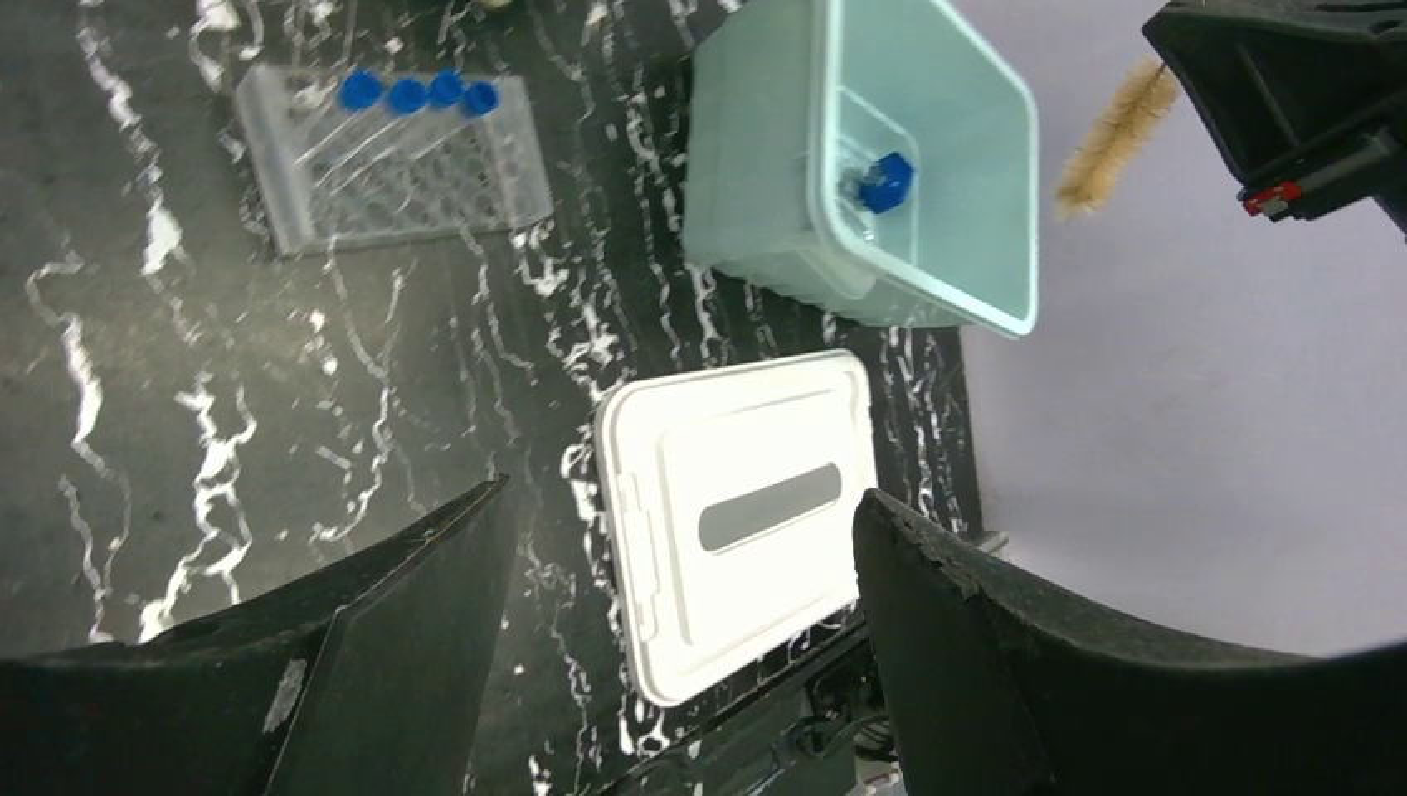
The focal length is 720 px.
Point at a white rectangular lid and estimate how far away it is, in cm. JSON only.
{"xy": [735, 446], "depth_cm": 52.0}
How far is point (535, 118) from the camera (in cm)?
43.1
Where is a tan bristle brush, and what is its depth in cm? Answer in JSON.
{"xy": [1150, 90], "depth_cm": 33.0}
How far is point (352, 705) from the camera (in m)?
0.078
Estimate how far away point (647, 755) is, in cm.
47.0
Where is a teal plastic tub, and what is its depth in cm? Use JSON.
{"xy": [837, 82], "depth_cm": 39.7}
